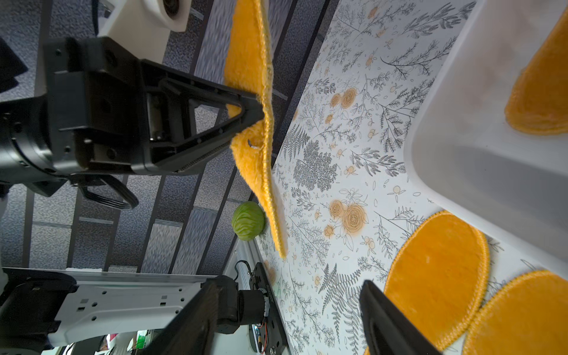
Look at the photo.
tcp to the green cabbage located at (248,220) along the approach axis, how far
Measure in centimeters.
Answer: Approx. 35.5 cm.
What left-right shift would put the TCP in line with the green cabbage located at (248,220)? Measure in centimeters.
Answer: 10.4 cm left or so.
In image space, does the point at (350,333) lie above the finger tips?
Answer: No.
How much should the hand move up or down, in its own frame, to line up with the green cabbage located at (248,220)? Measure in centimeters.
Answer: Move 23.4 cm down.
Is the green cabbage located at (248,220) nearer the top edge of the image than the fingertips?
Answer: Yes.
